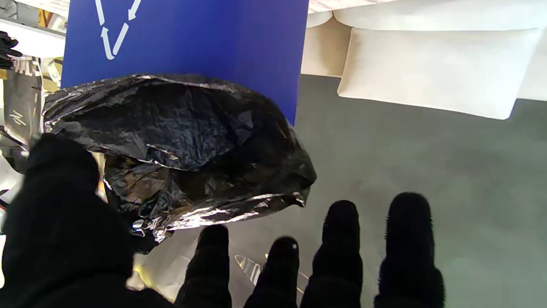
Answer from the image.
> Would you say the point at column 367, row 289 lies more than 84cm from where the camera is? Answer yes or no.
No
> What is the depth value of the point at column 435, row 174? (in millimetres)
About 505mm from the camera.
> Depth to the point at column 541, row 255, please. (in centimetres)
Estimated at 40.7cm.
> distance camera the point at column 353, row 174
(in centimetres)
Roughly 59.9cm from the viewpoint.
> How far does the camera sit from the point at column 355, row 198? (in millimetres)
591mm from the camera.
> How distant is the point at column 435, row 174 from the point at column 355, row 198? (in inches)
About 6.2in.
